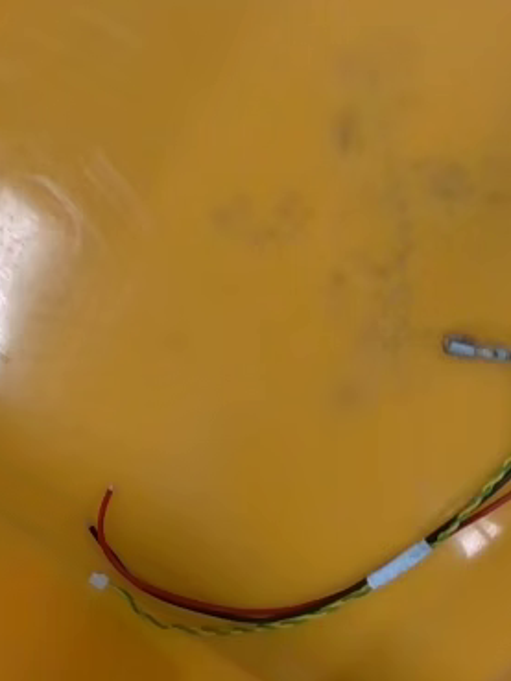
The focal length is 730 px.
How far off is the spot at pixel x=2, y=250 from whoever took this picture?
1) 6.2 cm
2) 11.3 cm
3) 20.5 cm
3) 20.5 cm

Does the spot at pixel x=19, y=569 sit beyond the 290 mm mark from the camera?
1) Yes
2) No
2) No

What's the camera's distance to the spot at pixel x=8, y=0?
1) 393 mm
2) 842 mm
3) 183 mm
3) 183 mm

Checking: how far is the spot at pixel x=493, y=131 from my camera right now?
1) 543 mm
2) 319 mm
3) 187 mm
3) 187 mm

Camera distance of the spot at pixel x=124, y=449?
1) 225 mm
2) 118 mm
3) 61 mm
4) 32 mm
1) 225 mm

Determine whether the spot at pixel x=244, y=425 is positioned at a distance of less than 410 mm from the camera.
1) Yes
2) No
1) Yes

